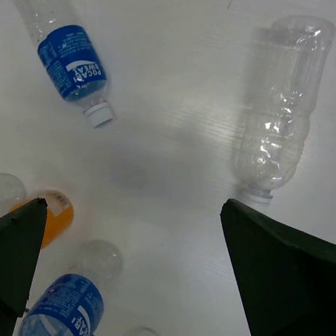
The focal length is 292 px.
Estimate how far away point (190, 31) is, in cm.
35.3
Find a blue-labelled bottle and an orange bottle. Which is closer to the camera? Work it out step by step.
Blue-labelled bottle: at (66, 306), depth ~ 26.2 cm
Orange bottle: at (56, 213), depth ~ 36.0 cm
Compare the depths: 26.2 < 36.0
Closer: blue-labelled bottle
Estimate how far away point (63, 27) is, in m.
0.32
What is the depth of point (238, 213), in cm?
12.4
